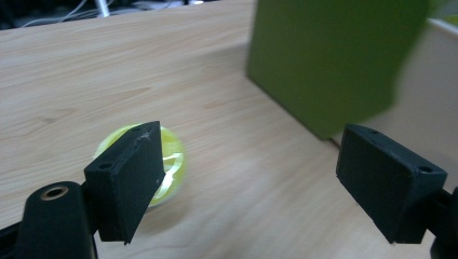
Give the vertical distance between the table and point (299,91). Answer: 2.8 centimeters
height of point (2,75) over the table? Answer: 0.0 centimeters
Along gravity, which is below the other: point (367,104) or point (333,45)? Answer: point (367,104)
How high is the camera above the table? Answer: 15.8 centimeters
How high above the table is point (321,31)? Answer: 8.4 centimeters
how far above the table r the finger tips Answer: 7.0 centimeters
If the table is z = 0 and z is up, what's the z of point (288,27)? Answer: 7.5 centimeters
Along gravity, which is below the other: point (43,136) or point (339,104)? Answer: point (43,136)
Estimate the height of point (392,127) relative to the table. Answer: 4.9 centimeters
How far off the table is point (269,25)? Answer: 6.7 centimeters
